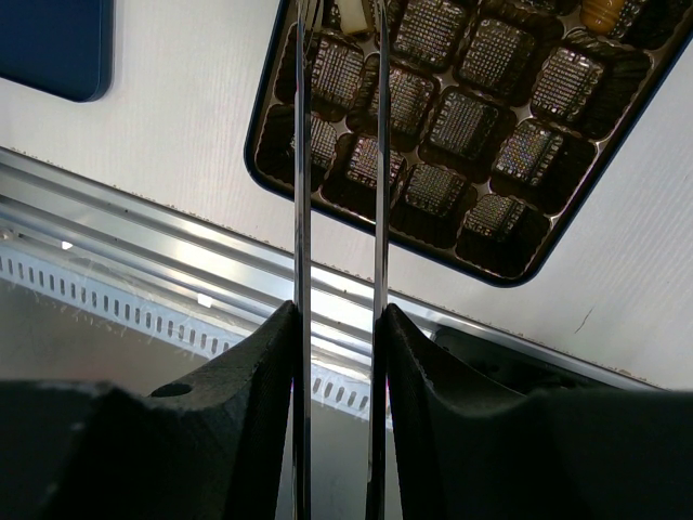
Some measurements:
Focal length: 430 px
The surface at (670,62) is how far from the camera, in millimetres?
186
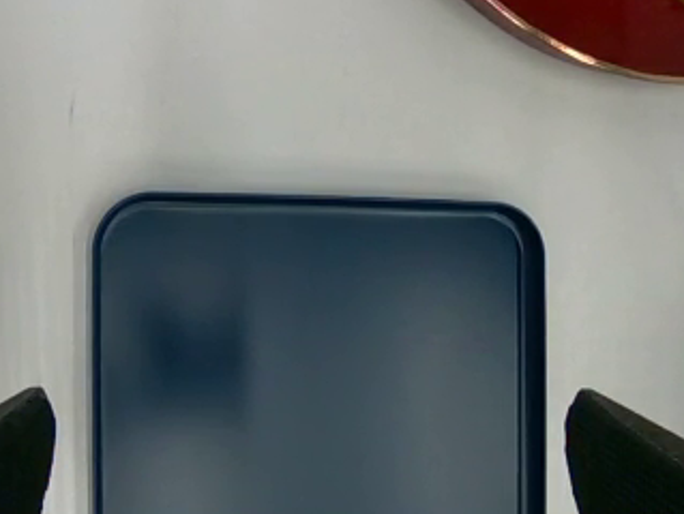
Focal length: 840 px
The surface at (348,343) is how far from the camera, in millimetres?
339
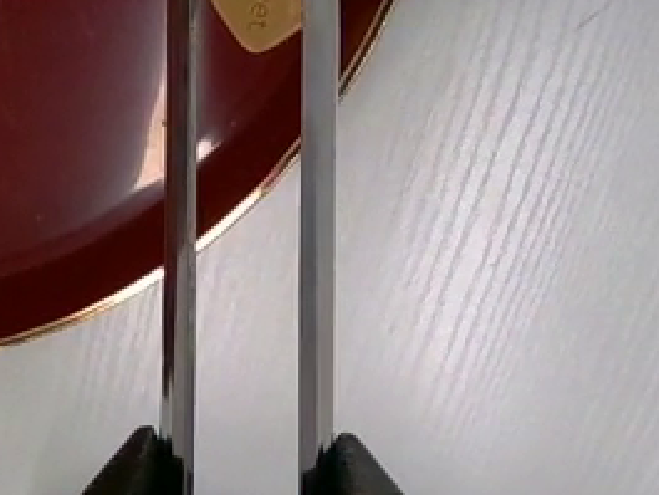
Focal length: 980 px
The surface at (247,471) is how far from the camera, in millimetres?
288
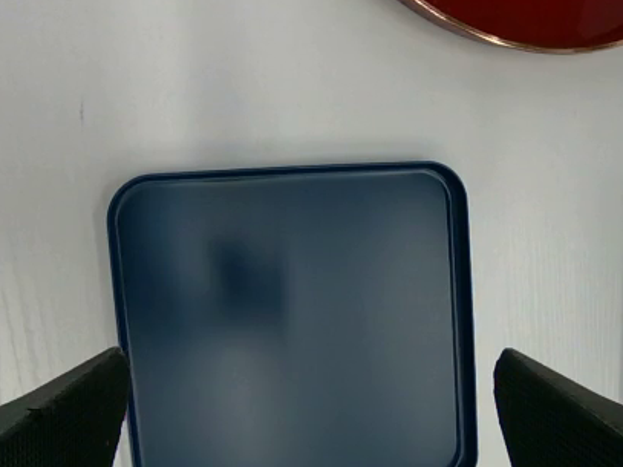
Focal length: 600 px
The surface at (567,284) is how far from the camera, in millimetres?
350
